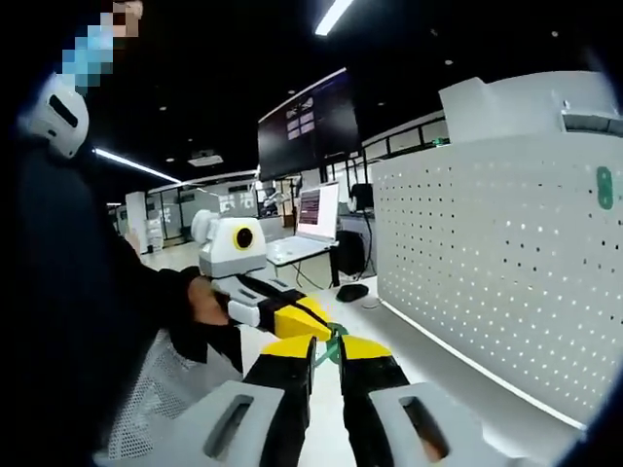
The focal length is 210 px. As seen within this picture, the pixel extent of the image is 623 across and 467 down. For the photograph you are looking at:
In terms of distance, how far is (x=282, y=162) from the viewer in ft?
2.81

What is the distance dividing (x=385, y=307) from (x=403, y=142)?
4337 mm

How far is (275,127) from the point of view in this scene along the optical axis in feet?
2.79

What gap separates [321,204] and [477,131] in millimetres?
2395

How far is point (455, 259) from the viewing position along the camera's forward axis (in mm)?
289

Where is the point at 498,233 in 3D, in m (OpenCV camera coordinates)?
(0.240, -0.006, 0.205)

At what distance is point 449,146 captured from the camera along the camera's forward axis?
0.841 ft

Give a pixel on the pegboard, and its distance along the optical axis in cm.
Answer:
(487, 271), 22.9 cm

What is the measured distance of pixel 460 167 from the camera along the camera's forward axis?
0.25 meters

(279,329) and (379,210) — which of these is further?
(379,210)

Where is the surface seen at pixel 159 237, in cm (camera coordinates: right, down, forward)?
(-444.7, -2.3, 428.6)

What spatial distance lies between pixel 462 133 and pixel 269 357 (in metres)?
2.95

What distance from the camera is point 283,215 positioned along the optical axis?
4.64 metres

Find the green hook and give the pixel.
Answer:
(336, 339)

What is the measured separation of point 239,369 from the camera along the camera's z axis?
1.058ft

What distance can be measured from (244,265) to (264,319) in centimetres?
7.8

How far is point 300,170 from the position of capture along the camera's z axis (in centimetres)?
80.0

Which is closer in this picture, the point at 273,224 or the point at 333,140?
the point at 333,140

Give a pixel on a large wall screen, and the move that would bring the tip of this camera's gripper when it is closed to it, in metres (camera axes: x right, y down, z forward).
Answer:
(307, 122), offset (-0.073, -0.510, 0.581)

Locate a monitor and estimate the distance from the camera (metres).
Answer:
(315, 206), 0.903 metres

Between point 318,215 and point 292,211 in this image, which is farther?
point 292,211
